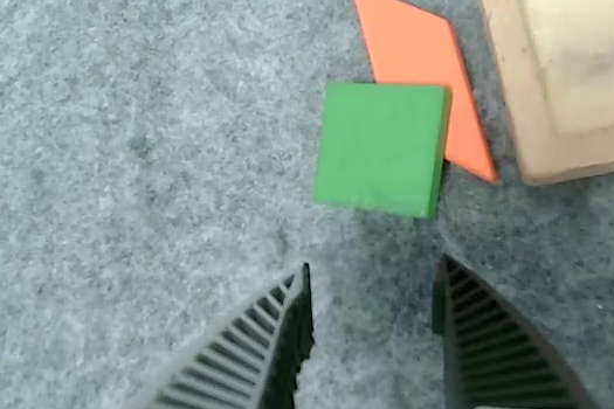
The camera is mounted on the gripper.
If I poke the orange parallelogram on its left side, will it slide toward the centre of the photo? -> no
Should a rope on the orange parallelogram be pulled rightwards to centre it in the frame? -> no
